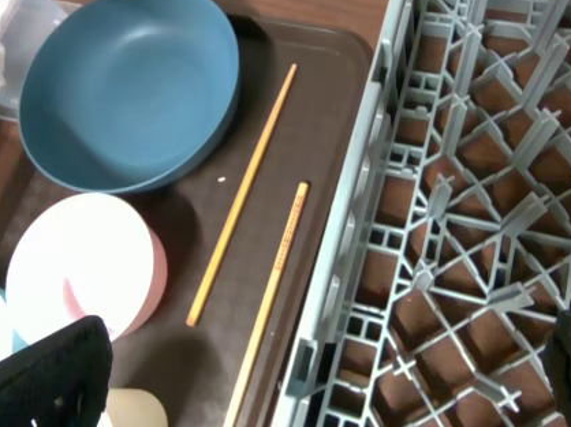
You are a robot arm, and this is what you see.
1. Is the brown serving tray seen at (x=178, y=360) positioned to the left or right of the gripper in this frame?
Left.
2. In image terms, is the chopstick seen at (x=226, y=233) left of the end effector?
Yes.
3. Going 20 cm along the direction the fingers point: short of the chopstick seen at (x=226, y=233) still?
Yes.
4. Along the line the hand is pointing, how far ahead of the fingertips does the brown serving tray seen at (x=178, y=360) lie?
Approximately 18.1 cm.
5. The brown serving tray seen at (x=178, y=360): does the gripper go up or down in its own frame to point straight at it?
Down.
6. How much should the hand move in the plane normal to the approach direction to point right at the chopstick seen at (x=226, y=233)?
Left 7.9 cm, down 11.1 cm.
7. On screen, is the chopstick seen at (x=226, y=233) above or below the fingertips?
Above.
